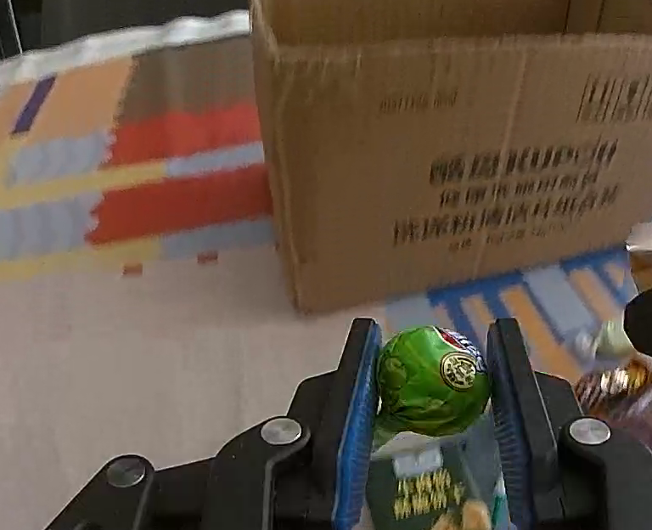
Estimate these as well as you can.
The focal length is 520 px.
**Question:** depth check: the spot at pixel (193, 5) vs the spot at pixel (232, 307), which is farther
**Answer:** spot at pixel (193, 5)

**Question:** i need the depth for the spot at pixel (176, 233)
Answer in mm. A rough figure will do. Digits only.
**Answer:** 341

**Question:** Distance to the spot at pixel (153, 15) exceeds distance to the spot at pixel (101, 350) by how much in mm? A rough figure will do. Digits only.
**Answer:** 403

